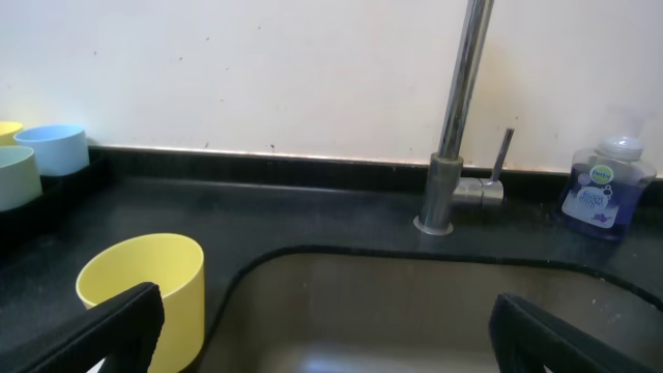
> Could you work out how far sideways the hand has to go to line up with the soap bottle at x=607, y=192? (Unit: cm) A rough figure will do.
30 cm to the right.
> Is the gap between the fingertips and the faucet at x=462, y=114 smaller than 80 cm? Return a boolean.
True
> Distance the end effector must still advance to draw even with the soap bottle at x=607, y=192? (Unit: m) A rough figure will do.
0.27 m.
